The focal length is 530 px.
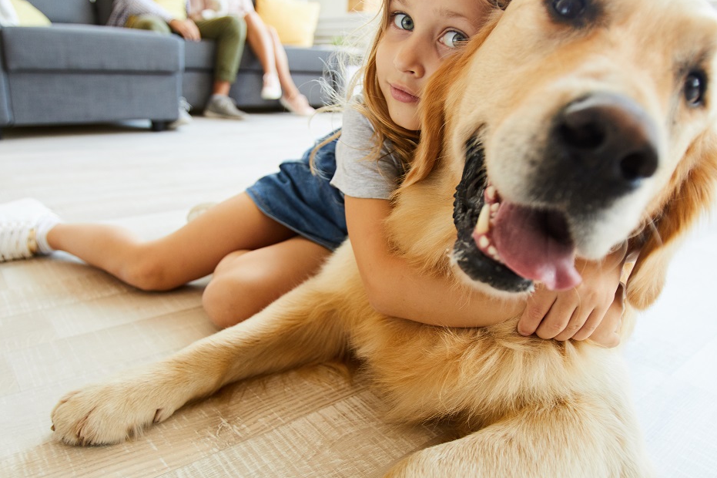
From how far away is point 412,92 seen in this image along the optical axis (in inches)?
47.9

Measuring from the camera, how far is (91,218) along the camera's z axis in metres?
2.30

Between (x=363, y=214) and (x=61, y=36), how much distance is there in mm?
3870

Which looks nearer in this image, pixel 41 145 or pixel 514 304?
pixel 514 304

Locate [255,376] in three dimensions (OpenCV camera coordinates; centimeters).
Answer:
(-25, 33, 125)

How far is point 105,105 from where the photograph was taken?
4441 millimetres

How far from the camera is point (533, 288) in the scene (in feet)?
2.85

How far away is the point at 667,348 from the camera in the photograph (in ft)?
4.97

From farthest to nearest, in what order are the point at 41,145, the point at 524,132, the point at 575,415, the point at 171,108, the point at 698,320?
the point at 171,108
the point at 41,145
the point at 698,320
the point at 575,415
the point at 524,132

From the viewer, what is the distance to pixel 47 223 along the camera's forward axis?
1898 millimetres

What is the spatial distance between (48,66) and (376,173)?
3.81m

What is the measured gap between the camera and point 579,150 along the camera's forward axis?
71cm

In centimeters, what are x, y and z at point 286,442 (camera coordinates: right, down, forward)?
(-14, 40, 103)

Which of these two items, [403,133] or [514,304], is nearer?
[514,304]

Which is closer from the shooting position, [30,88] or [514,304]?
[514,304]

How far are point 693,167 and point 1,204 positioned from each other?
220 cm

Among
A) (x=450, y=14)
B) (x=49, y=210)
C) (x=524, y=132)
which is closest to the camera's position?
(x=524, y=132)

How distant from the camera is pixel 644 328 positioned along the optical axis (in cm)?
164

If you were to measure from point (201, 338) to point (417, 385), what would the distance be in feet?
2.06

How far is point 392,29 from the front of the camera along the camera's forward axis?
1261 mm

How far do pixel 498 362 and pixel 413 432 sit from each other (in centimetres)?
24

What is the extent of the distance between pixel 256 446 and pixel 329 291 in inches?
17.4

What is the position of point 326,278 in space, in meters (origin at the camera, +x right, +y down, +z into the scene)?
(-0.09, 0.11, 1.40)
